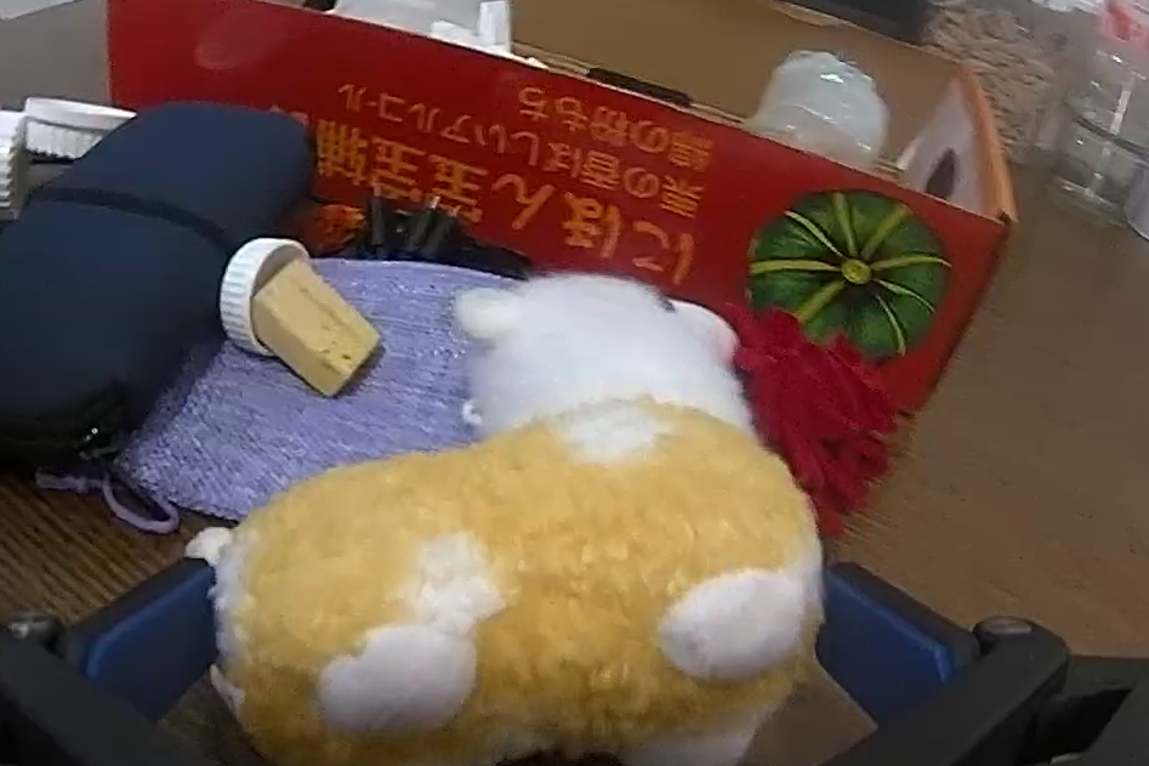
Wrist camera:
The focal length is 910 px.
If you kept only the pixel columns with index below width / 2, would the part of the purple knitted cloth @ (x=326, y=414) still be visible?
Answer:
Yes.
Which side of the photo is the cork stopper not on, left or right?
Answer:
Right.
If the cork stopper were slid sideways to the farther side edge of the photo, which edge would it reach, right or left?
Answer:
Right.
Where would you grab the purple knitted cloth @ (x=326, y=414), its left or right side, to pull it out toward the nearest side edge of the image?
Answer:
Left.
